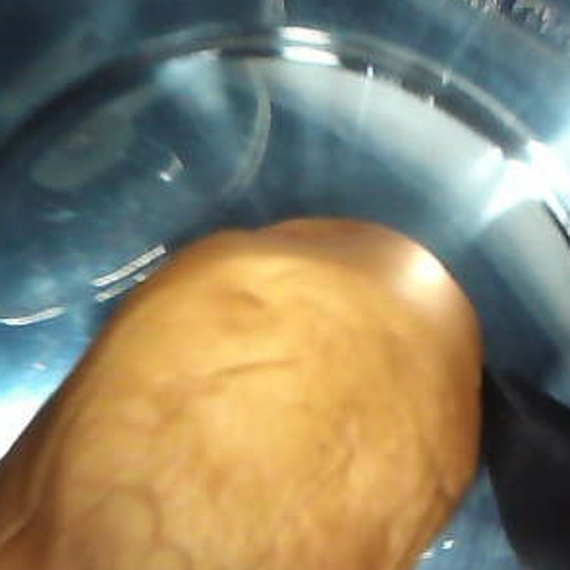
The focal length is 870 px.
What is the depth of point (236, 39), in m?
0.172
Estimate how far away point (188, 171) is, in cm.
17.6
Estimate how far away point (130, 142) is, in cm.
17.8
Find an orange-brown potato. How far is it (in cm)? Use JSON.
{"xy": [236, 480], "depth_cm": 9.5}
